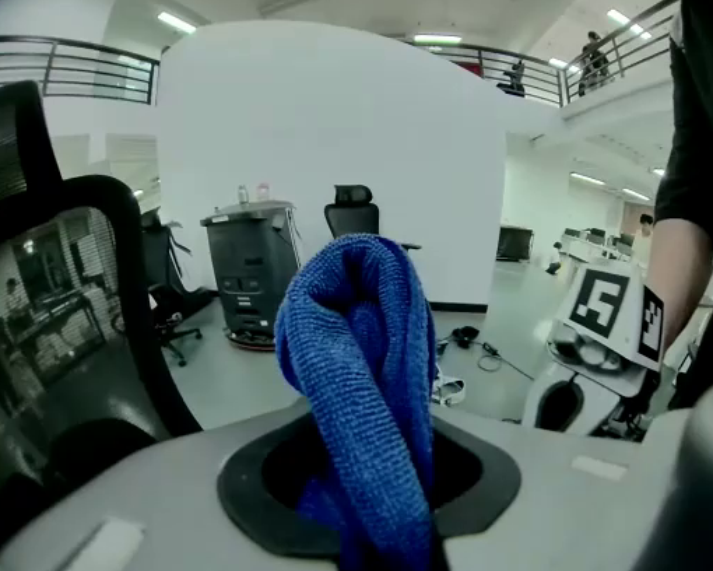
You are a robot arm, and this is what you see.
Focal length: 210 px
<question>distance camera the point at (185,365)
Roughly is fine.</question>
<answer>I'd say 132 centimeters.</answer>
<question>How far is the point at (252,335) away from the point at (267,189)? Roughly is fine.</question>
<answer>My estimate is 112 centimeters.</answer>
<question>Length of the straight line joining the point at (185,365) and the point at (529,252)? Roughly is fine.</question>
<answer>I'd say 517 centimeters.</answer>
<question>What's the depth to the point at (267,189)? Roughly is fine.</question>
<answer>149 centimeters.</answer>
